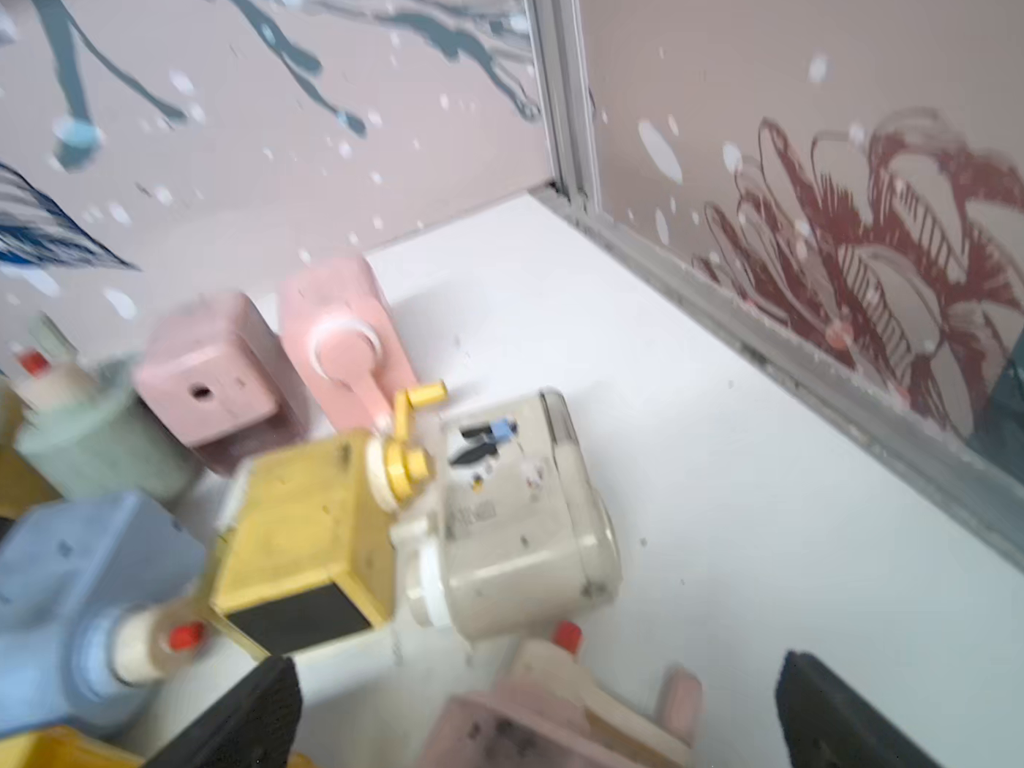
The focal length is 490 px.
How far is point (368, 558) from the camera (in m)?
0.201
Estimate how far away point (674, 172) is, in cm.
40.8
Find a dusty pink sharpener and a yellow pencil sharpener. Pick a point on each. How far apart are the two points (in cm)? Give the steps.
Dusty pink sharpener: pixel (341, 341), depth ~ 24.5 cm
Yellow pencil sharpener: pixel (302, 584), depth ~ 18.2 cm
Difference in the image plane ~ 9.2 cm
Depth difference = 24.5 - 18.2 = 6.3 cm
Straight-line distance = sqrt(difference in the image plane**2 + depth difference**2) = sqrt(9.2**2 + 6.3**2) = 11.2 cm
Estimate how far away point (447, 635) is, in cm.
20.3
